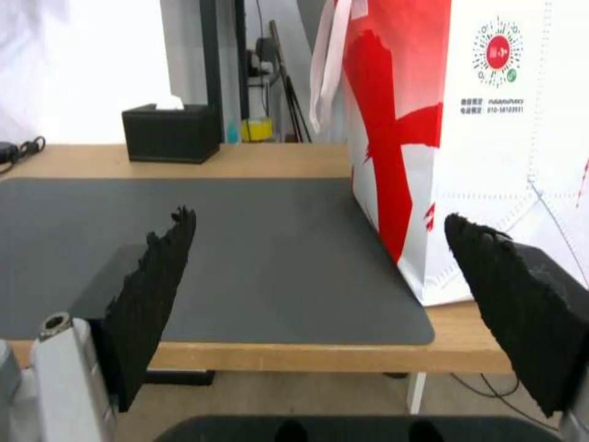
Q: Which one is more distant from the lens: pixel (423, 73) or pixel (113, 90)?
A: pixel (113, 90)
Q: Estimate the camera's range to the takeout bag at (491, 153).
A: about 284 millimetres
Q: Determine whether pixel (416, 153) or pixel (299, 90) is closer to the camera.
A: pixel (416, 153)
Q: How far is the takeout bag at (491, 153) away from pixel (416, 153)?
A: about 69 millimetres
